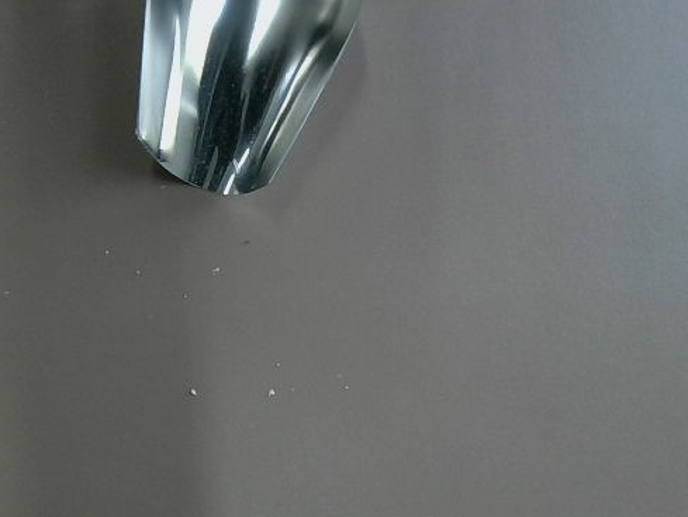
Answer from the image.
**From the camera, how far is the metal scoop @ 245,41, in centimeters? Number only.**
30.2

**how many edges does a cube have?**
twelve edges

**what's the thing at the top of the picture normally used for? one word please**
scooping

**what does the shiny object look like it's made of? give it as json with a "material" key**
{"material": "metal"}

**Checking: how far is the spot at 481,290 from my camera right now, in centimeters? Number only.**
33.4

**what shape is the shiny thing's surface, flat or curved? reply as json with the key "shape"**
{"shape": "curved"}

